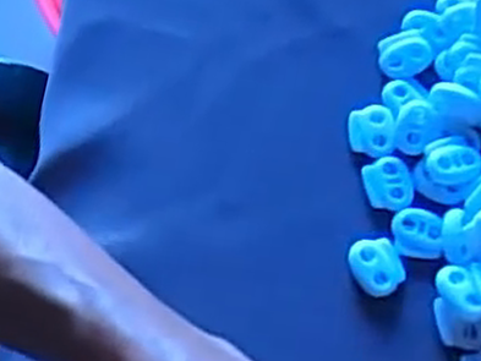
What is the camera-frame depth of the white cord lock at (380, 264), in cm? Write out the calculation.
Opposite edges: (376, 238), (376, 299)
Actual size across the line of sight ≈ 2.4 cm
Apparent size = 299 - 238 = 61 px
Focal length ≈ 940 px
Distance from the camera = focal length · actual size / apparent size = 940 · 2.4 / 61 = 37.0 cm
